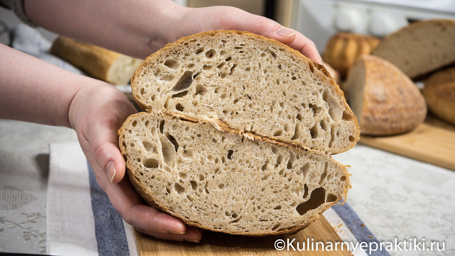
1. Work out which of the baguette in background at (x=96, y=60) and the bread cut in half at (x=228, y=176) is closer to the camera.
Pretty sure it's the bread cut in half.
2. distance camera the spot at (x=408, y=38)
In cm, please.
Around 88.7 cm.
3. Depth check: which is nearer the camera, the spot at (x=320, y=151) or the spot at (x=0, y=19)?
The spot at (x=320, y=151) is closer to the camera.
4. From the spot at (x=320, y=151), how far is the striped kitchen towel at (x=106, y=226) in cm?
Roughly 20.6 cm.
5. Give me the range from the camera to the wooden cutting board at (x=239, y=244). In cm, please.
I'd estimate 46.8 cm.
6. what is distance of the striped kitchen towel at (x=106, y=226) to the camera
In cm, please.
I'd estimate 48.7 cm.
